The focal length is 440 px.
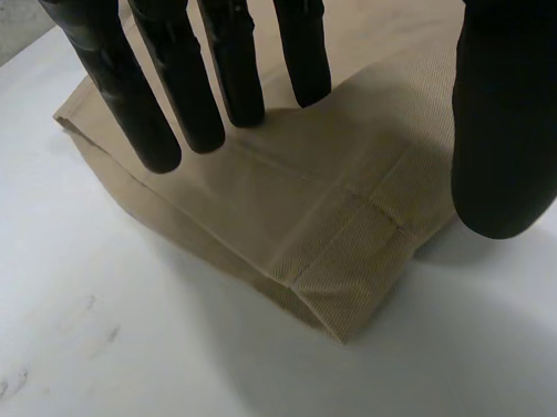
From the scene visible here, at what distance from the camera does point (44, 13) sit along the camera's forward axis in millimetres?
607

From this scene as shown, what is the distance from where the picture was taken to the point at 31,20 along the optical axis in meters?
0.602

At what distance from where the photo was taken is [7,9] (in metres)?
0.582

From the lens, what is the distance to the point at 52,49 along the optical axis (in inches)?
20.51
